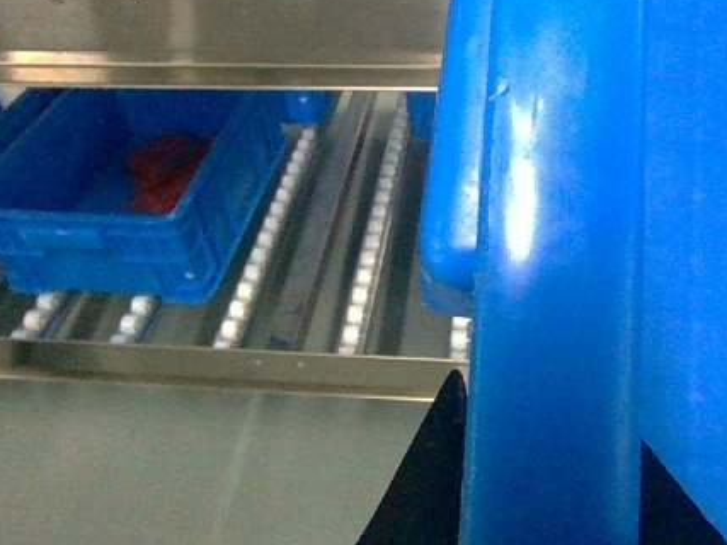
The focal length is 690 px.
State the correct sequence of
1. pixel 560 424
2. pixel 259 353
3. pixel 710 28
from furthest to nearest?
1. pixel 259 353
2. pixel 710 28
3. pixel 560 424

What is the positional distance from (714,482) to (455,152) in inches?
6.66

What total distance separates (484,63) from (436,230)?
0.02 m

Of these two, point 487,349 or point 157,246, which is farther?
point 157,246

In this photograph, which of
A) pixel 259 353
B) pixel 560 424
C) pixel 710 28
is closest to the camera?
pixel 560 424

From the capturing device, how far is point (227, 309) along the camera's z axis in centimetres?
101.6

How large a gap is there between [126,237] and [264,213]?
0.25 metres

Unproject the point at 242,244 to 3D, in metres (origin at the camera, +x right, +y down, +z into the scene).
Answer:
(-0.182, -0.044, 1.093)

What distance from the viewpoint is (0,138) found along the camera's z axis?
112.6 cm

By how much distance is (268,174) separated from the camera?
1138 millimetres

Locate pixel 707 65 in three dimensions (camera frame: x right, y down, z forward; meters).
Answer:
(0.117, -0.071, 0.219)

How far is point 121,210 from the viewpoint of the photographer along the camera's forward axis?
46.51 inches

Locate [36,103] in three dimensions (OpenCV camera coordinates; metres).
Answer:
(-0.526, -0.277, 1.180)

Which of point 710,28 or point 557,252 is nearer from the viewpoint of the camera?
point 557,252

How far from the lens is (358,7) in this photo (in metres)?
0.45

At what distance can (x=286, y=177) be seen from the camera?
114.8 centimetres

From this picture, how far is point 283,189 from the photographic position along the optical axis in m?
1.13

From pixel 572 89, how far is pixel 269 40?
446mm

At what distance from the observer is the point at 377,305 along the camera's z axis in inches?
38.57

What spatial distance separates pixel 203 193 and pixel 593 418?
95.2 centimetres

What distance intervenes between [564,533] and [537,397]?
1.2 cm

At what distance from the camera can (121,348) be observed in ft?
3.19

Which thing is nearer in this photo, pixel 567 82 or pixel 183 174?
pixel 567 82
